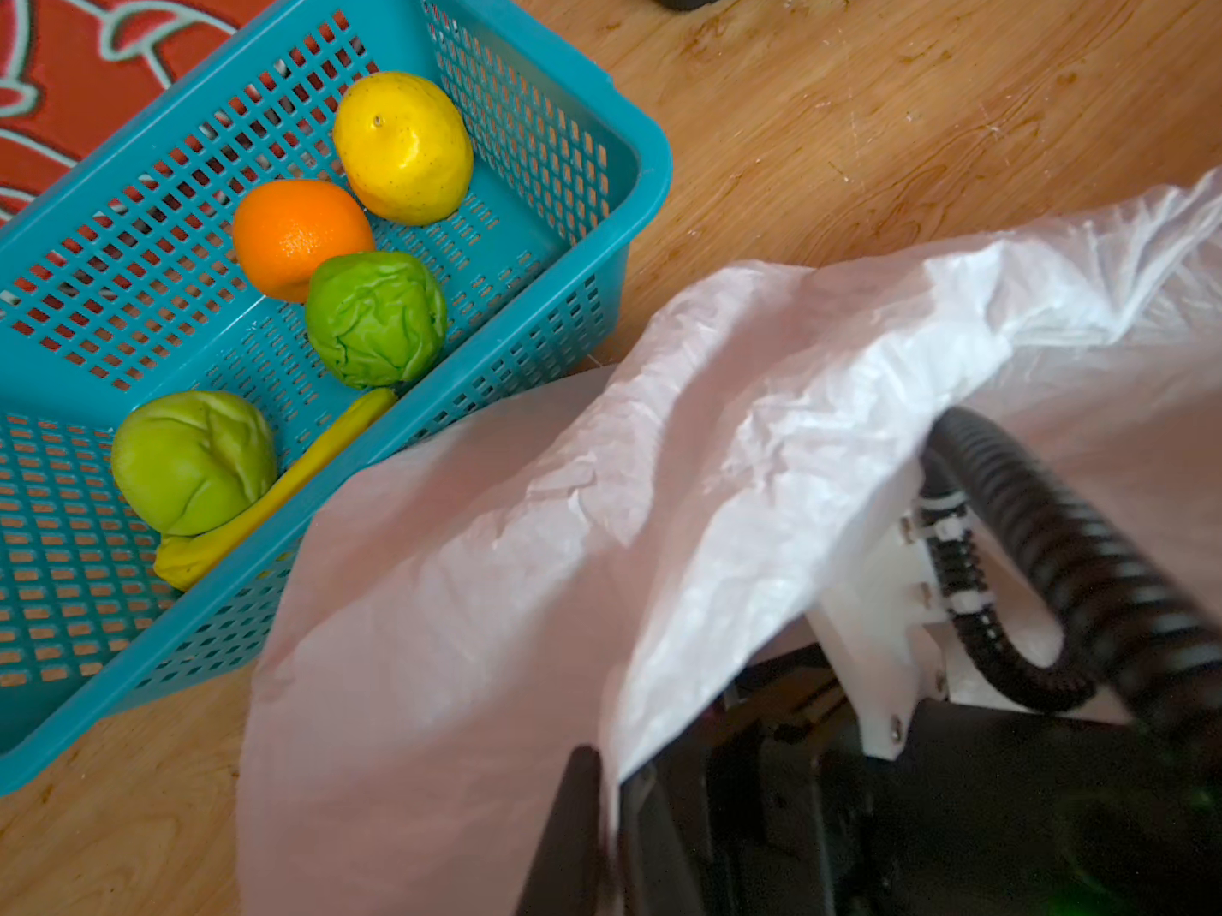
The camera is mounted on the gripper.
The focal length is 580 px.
Going to the yellow fruit located at (397, 127) after the yellow banana, would the gripper head right or left?
A: right
B: left
A
If the image were rotated by two quarter turns, would the teal basket located at (101, 309) sit on the left or right?
A: left
B: right
B
To swap the yellow fruit located at (397, 127) and the yellow banana, which way should someone at the camera slide the yellow fruit located at (397, 127), right or left?
A: left
B: right
A
Which way should the camera turn, right or left, for the teal basket located at (101, 309) to leave the frame before whatever is at the centre of the current view does?
A: left
B: right
B
